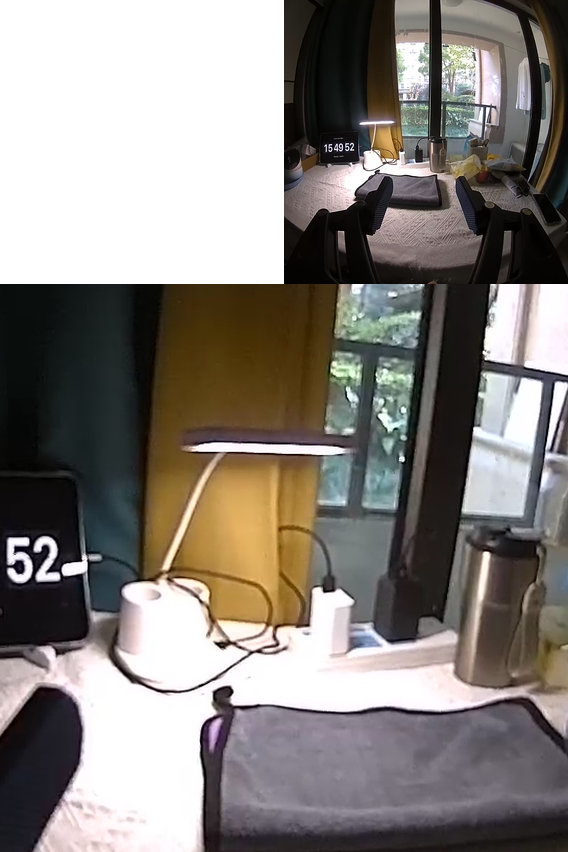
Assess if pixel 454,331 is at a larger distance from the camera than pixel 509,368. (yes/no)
No
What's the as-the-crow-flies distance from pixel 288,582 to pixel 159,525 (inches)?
About 6.1 inches
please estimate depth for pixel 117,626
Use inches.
About 27.6 inches
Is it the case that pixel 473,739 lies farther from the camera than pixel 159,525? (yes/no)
No
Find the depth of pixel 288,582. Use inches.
About 27.9 inches
